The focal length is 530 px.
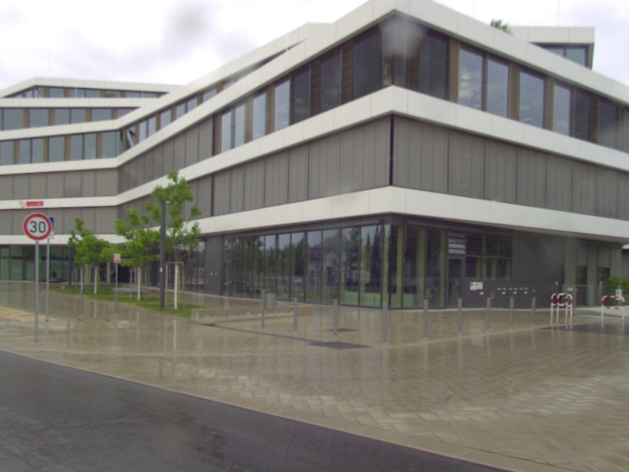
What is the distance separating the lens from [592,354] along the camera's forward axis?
33.4ft

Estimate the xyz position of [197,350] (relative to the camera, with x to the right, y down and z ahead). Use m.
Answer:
(-2.46, 2.32, 10.93)

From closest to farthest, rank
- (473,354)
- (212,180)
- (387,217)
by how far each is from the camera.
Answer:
(473,354), (387,217), (212,180)

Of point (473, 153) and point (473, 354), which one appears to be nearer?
point (473, 354)

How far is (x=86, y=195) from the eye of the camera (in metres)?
61.4

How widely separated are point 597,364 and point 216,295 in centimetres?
3297

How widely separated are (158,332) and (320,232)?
538 inches

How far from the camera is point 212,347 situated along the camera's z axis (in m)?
11.4

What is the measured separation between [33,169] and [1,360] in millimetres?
62650

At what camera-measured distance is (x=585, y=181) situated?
32.9 m

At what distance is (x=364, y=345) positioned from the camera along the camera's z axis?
12.0 m

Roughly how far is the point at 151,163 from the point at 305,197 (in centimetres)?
2658

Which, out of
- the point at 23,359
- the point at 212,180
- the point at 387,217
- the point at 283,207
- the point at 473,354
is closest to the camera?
the point at 23,359

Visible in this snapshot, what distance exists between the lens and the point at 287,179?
99.1 ft

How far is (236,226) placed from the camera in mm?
34459

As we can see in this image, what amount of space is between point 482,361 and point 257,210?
24621mm

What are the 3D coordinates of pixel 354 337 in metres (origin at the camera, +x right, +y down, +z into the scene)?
(1.03, 2.56, 13.65)

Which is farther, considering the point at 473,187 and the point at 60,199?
the point at 60,199

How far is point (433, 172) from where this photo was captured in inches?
983

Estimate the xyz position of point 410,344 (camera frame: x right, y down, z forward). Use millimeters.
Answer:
(2187, 2407, 12084)

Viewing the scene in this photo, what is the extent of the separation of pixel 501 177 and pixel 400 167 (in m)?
7.33

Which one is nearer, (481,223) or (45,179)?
(481,223)

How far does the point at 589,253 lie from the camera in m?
36.6
